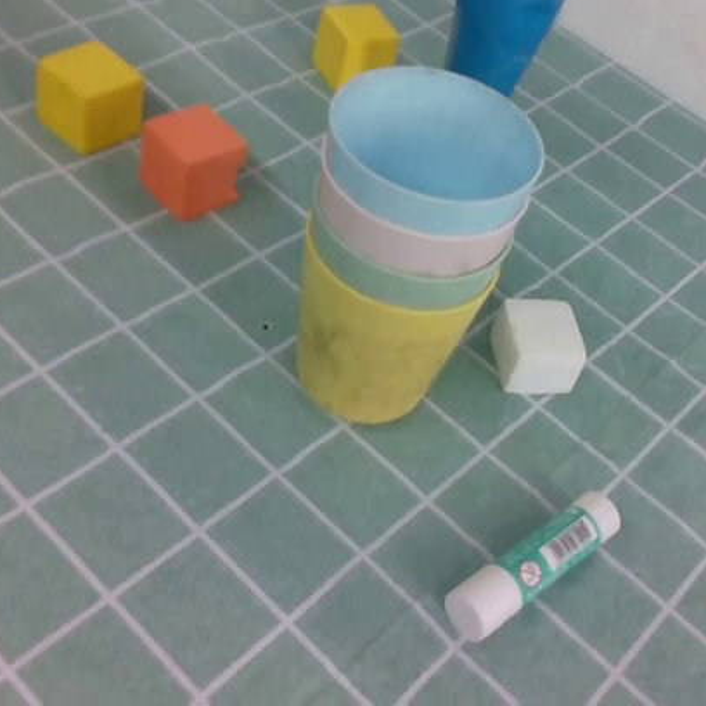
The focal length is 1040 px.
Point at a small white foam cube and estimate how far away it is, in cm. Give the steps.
Pixel: (540, 345)
Edges: (538, 300), (538, 395)
Apparent span = 395 - 300 = 95 px
Real span: about 4.7 cm
Depth = focal length * real span / apparent span = 1040 * 4.7 / 95 = 51.5 cm
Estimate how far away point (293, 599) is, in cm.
41.6
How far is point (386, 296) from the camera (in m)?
0.39
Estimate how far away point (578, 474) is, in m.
0.49
